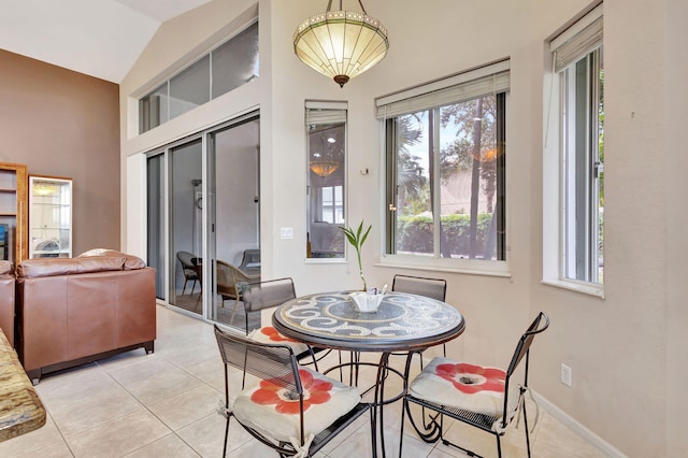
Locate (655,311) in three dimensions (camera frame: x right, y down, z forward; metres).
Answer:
(1.51, 0.40, 1.62)

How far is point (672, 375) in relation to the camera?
1.57 m

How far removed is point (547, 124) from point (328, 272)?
7.58 ft

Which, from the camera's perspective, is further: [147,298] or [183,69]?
[183,69]

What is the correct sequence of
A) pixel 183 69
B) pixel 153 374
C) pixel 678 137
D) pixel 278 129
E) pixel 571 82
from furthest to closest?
pixel 183 69
pixel 278 129
pixel 153 374
pixel 571 82
pixel 678 137

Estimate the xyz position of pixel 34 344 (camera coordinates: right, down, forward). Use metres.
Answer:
(-2.40, 0.90, 2.59)

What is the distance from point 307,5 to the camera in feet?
11.3

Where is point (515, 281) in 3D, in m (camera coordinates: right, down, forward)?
(1.31, 0.40, 2.54)

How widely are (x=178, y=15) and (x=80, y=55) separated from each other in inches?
81.3

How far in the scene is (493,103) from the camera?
276 cm

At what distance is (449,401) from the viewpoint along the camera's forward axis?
1495mm

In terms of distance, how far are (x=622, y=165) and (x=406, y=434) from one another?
6.41 ft

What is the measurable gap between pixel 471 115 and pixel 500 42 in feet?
1.85

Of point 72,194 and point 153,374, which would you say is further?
point 72,194

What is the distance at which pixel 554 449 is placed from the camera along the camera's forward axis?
1.88 m

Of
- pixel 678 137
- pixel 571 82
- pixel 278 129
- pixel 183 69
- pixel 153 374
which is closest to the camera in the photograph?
pixel 678 137

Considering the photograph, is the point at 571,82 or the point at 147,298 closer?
the point at 571,82

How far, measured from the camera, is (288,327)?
1.62 m

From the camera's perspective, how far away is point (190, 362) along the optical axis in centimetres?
308

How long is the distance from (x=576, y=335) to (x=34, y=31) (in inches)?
296

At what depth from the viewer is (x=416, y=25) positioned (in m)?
3.07

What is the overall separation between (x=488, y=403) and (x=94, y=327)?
3.12 m

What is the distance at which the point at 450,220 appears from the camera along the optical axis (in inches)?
119
